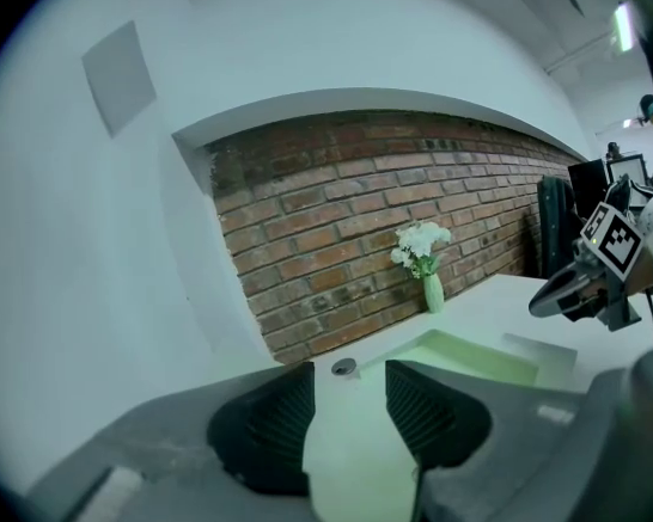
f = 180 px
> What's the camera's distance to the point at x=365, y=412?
Approximately 251 mm.
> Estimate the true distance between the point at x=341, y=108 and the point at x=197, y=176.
Approximately 430 mm.
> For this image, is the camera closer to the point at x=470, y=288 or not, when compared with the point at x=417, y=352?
No.
